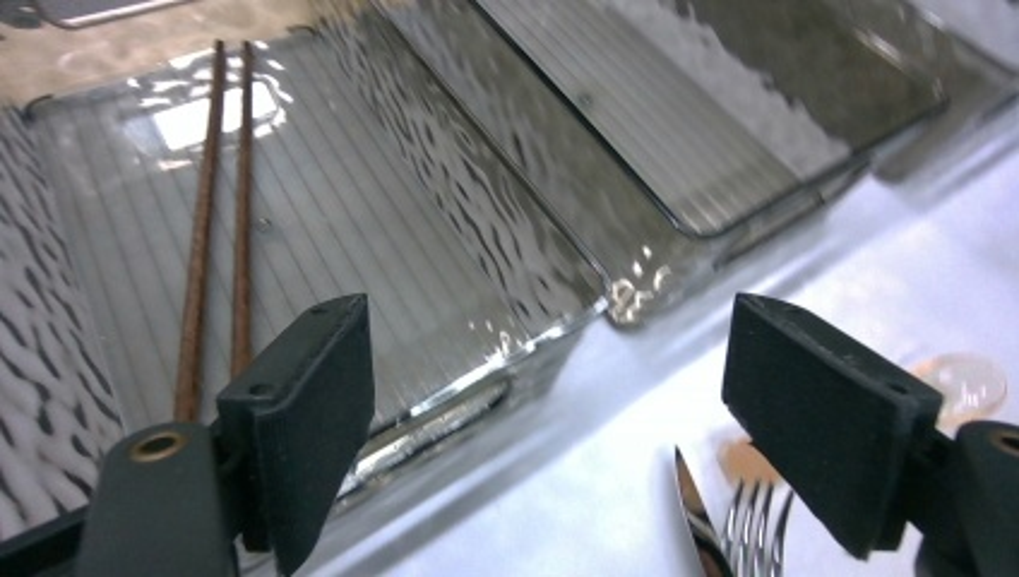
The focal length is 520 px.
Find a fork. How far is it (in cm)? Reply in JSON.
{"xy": [755, 554], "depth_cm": 19.1}
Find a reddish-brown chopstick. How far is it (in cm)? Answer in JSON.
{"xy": [188, 357], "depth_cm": 19.7}
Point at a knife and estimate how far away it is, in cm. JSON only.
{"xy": [698, 534], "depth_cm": 18.9}
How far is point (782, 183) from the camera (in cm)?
28.5
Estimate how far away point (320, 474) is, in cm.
7.5
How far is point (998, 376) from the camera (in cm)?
24.1
